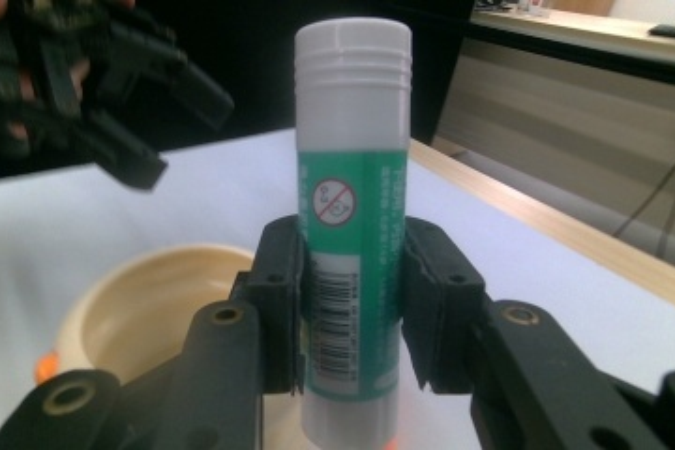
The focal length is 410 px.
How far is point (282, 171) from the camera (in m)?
0.48
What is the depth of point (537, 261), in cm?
36.2
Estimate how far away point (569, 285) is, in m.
0.34
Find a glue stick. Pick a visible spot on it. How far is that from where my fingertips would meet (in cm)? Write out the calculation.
Where the fingertips would meet: at (346, 248), depth ≈ 11.2 cm
Glue stick: at (351, 51), depth ≈ 8.1 cm
Ahead = object depth - fingertip depth = 8.1 - 11.2 = -3.1 cm
Right of the fingertips ≈ -0.1 cm
Down from the fingertips ≈ -4.1 cm
Distance = √(ahead² + right² + down²) = √((-3.1)² + (-0.1)² + (-4.1)²) = 5.1 cm
